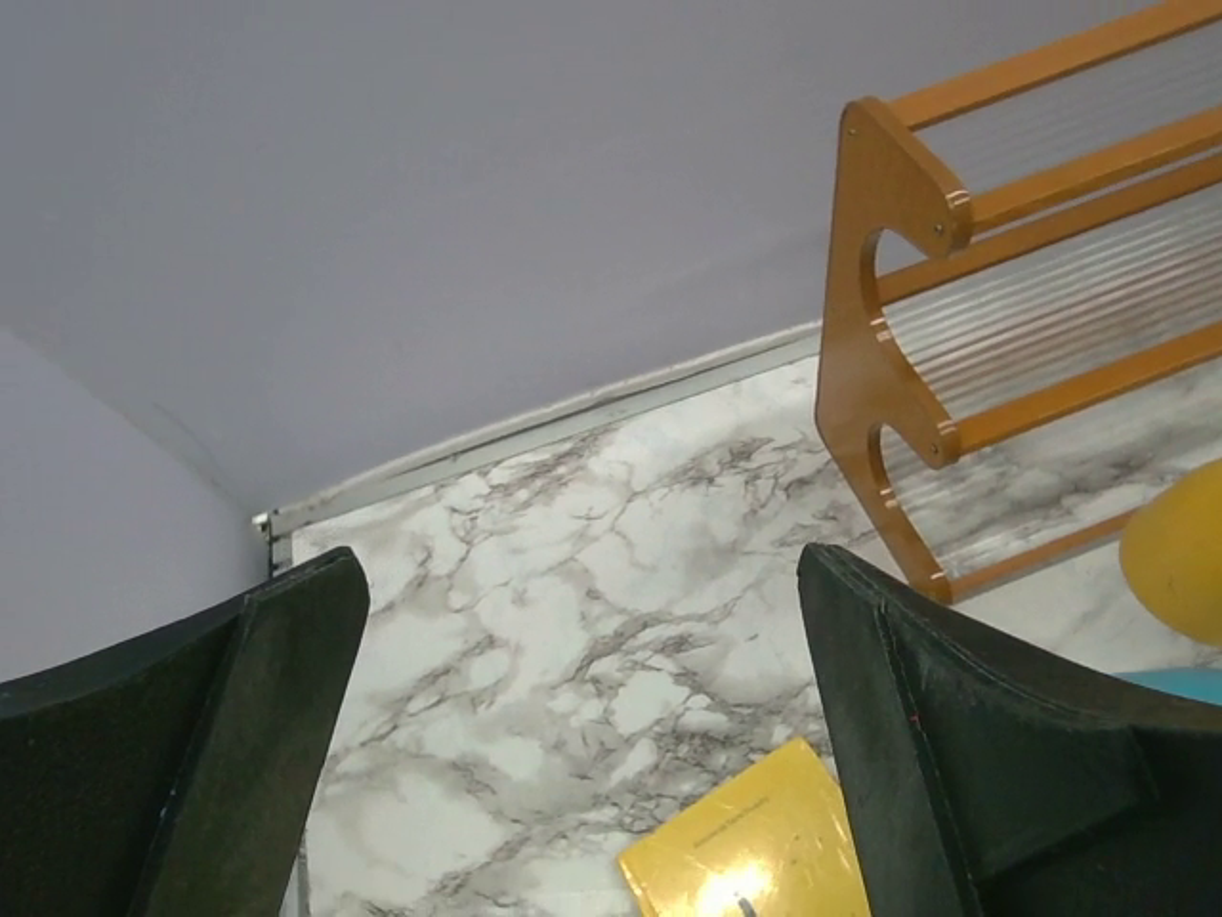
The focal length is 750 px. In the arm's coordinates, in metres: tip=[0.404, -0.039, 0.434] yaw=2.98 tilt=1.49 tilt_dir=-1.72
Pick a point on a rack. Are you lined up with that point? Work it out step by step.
Rack: at (890, 172)
Where the gripper would land if lowered vertically: (706, 855)
Error right in the picture ≈ 0.131 m
Error up in the picture ≈ 0.266 m
Picture right, in the arm's axes = (cos(yaw), sin(yaw)) = (cos(2.98), sin(2.98)) = (-0.987, 0.161)
Picture up, in the arm's axes = (-sin(yaw), cos(yaw)) = (-0.161, -0.987)
Move = error right × picture right + error up × picture up = 0.131 × (-0.987, 0.161) + 0.266 × (-0.161, -0.987) = (-0.172, -0.241) m
New position = tip + move = (0.404, -0.039) + (-0.172, -0.241) = (0.232, -0.280) m
Length of the move = √((-0.172)² + (-0.241)²) = 0.296 m
Lined up (within 0.02 m)? 0.296 ≥ 0.02, so no
